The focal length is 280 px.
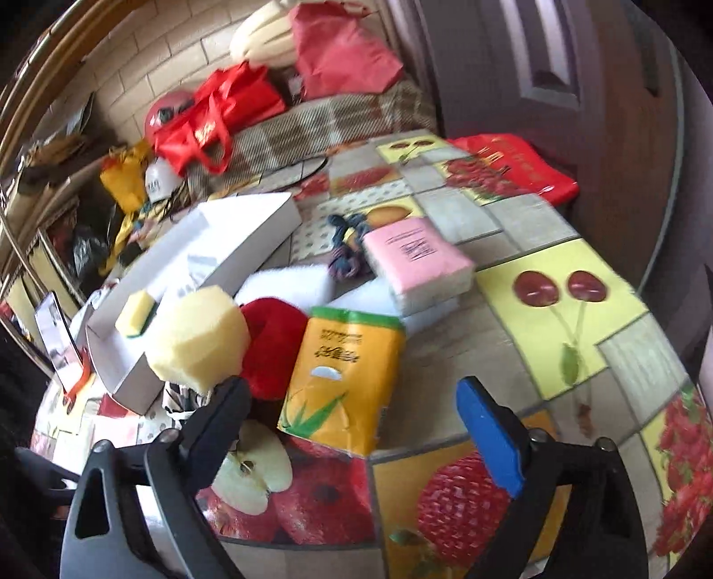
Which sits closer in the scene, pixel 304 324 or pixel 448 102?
pixel 304 324

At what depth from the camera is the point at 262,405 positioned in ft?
0.542

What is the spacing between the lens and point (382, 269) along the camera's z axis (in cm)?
16.4

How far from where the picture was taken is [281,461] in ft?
0.444

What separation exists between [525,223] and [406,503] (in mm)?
242

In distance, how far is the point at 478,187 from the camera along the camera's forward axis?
0.276 meters

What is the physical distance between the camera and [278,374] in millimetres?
139

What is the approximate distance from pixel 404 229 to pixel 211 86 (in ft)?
2.532

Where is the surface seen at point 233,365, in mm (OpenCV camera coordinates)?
(-61, 33, 127)

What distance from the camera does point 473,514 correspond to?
9.0cm

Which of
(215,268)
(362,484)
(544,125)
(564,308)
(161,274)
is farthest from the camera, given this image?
(544,125)

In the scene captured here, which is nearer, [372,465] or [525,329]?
[372,465]

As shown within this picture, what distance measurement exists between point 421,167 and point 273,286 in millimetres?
276

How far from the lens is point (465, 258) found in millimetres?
150

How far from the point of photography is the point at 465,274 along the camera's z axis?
15.0cm

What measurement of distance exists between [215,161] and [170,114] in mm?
290

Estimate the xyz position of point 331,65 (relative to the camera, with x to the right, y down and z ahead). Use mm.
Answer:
(-52, -565, 474)

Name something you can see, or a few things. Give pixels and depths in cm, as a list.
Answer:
- fruit-print table (557, 348): 13.1 cm
